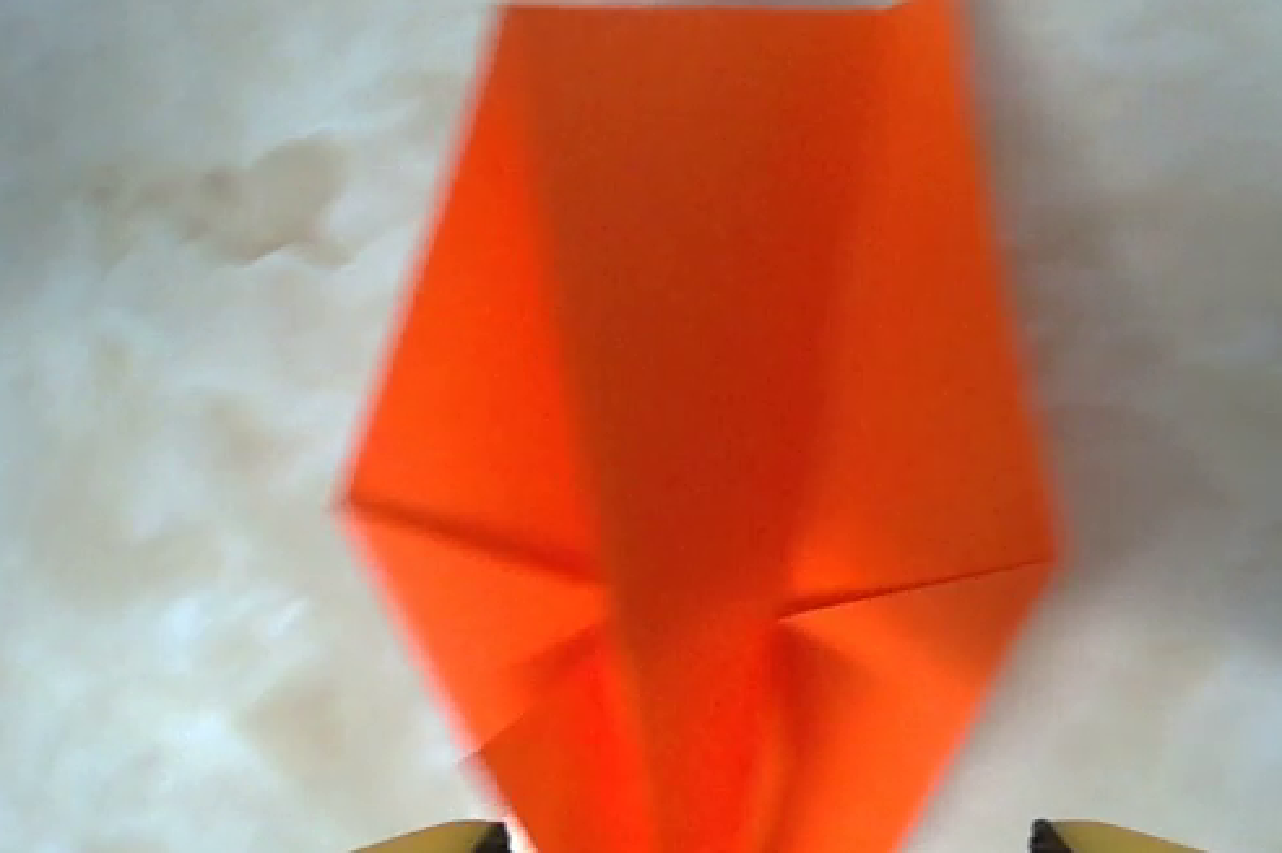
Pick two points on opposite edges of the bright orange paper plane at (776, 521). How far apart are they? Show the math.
Actual size ~ 11.0 cm
Edge pixels: (388, 591), (1038, 475)
Apparent size = sqrt((1038 - 388)**2 + (591 - 475)**2) = 660 px
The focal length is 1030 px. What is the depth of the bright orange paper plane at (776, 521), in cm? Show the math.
Depth = focal length * actual size / apparent size = 1030 * 11.0 / 660 = 17.2 cm
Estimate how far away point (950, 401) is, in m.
0.17
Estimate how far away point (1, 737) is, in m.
0.25
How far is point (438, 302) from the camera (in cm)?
17.2
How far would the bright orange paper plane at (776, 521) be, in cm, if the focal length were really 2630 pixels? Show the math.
Depth = focal length * actual size / apparent size = 2630 * 11.0 / 660 = 43.8 cm
